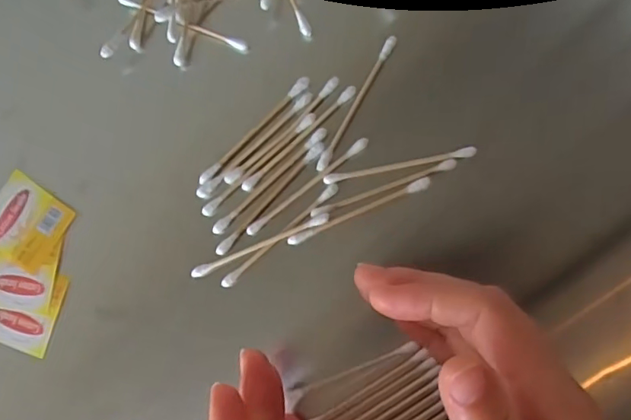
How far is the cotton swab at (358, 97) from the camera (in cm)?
25.4
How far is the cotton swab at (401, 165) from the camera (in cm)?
25.2
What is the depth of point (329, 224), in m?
0.246
